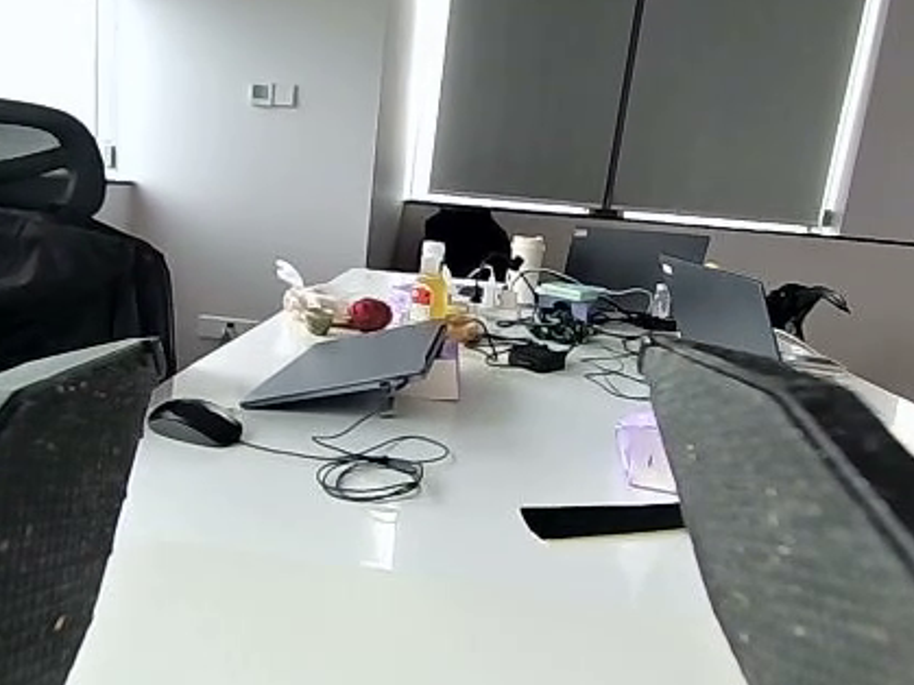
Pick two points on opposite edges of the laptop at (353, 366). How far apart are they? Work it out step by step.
Real size ≈ 24.1 cm
Opposite edges: (261, 385), (439, 349)
Size in the image = √((439 − 261)² + (385 − 349)²) = 182 px
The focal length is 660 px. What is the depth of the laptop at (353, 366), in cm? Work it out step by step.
Distance from the camera = focal length × real size ÷ size in the image = 660 × 24.1 ÷ 182 = 87.4 cm
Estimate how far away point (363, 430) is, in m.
0.772
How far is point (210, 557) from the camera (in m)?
0.495
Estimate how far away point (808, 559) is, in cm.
6.0
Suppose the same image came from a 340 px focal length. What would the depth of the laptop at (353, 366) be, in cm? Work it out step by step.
Distance from the camera = focal length × real size ÷ size in the image = 340 × 24.1 ÷ 182 = 45.0 cm
